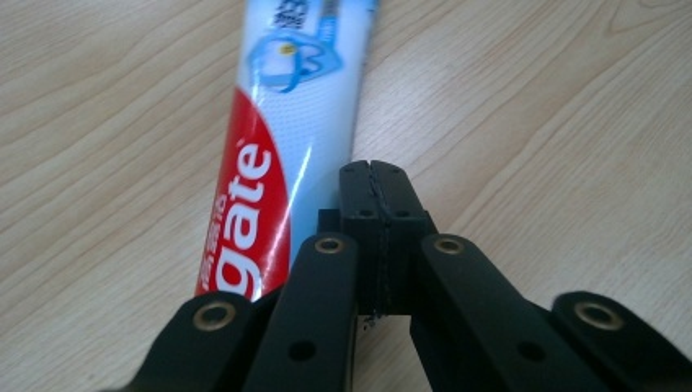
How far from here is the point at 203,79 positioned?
0.14 m

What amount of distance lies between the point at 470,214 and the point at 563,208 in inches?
1.49

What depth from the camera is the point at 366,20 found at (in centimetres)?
13.8

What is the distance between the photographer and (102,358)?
110 mm

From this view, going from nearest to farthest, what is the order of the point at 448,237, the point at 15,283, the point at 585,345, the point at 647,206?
the point at 585,345 → the point at 448,237 → the point at 15,283 → the point at 647,206

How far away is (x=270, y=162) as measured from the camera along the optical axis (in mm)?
108

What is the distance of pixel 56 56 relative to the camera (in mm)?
141

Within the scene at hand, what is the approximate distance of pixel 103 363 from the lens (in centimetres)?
10.9

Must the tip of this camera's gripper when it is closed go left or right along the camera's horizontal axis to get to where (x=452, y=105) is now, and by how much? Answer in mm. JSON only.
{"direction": "right", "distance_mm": 35}

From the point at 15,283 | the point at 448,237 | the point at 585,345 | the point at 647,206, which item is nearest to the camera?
the point at 585,345

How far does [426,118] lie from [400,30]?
4.6cm

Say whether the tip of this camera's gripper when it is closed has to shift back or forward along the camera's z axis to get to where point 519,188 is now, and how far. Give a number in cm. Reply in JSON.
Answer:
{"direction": "forward", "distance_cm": 2.6}

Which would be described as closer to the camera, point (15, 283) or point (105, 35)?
point (15, 283)

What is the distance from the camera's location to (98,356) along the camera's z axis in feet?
0.36

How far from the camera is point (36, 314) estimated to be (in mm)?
112

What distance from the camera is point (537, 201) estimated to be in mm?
137

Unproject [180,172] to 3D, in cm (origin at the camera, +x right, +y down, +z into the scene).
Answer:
(-6.1, -0.9, 13.0)

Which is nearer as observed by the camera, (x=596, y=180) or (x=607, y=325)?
(x=607, y=325)

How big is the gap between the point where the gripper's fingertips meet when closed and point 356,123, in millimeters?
44

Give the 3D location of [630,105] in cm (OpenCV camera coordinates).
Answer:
(12.5, -4.0, 15.5)

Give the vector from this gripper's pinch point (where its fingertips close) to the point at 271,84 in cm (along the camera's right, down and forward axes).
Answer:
(-3.4, -3.8, 0.2)

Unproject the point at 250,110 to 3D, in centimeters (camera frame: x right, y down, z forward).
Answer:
(-3.0, -2.7, 11.3)

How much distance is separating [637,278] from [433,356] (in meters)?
0.11

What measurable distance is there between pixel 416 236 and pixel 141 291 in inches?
3.69

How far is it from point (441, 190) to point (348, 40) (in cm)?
6.5

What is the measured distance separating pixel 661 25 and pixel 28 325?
289 mm

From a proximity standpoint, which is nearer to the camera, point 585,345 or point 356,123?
point 585,345
